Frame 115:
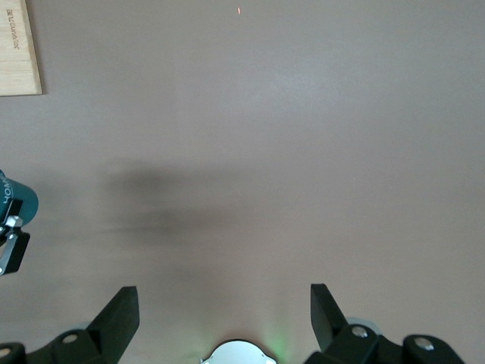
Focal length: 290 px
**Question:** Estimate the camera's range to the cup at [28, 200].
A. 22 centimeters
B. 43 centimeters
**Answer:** B

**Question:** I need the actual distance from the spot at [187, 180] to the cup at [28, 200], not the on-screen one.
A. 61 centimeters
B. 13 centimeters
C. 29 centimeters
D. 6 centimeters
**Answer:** C

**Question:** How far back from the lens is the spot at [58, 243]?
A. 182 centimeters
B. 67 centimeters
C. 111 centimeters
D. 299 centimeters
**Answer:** B

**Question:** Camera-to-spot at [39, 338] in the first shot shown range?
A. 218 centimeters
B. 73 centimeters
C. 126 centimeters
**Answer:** B

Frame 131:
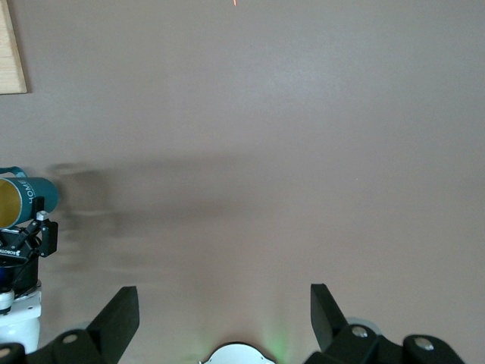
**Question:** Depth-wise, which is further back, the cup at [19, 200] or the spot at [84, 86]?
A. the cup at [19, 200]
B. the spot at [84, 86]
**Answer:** B

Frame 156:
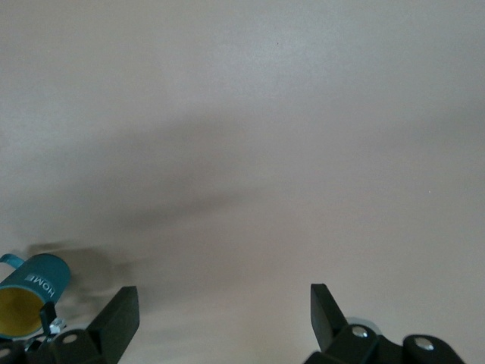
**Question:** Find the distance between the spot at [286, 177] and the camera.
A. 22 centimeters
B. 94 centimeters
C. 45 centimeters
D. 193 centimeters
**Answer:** C

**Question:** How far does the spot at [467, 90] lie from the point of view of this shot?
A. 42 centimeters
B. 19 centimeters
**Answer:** A

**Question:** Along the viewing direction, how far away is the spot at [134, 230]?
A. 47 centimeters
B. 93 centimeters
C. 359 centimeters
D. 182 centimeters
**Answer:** A

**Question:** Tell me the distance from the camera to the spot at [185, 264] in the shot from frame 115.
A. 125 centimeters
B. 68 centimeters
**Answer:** B

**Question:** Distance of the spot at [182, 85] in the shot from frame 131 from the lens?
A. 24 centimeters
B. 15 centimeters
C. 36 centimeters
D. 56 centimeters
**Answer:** D

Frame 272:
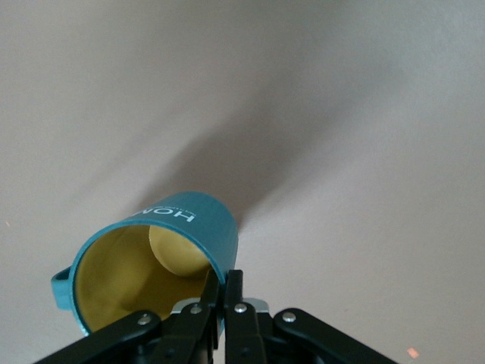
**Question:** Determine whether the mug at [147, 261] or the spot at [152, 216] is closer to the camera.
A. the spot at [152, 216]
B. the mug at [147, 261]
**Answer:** A

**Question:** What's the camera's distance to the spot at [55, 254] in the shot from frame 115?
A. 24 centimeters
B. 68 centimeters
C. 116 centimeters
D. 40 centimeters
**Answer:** B

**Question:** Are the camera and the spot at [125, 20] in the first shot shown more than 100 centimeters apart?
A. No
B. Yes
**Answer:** A

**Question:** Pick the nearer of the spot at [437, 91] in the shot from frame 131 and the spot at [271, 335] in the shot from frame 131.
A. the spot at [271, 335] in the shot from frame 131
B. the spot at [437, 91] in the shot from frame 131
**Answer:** B

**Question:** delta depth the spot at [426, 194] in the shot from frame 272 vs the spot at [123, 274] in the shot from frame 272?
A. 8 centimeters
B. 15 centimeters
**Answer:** A

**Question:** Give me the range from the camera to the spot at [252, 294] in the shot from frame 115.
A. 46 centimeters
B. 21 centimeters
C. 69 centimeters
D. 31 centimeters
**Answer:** C

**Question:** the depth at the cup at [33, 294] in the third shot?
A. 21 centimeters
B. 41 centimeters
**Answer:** B

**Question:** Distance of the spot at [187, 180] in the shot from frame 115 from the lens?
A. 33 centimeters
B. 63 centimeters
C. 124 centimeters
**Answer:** B

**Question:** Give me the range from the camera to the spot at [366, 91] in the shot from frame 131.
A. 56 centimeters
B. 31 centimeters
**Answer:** A

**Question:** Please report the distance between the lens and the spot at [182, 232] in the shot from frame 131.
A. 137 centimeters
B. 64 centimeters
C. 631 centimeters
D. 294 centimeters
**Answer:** B

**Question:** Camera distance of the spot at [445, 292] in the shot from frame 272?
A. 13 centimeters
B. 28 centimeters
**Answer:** B

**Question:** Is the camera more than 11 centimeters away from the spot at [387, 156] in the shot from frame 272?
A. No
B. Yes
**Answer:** B

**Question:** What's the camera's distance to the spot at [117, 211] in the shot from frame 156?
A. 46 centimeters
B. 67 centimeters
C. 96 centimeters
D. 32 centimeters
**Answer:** A

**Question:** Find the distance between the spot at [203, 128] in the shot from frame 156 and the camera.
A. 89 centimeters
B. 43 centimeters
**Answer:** B

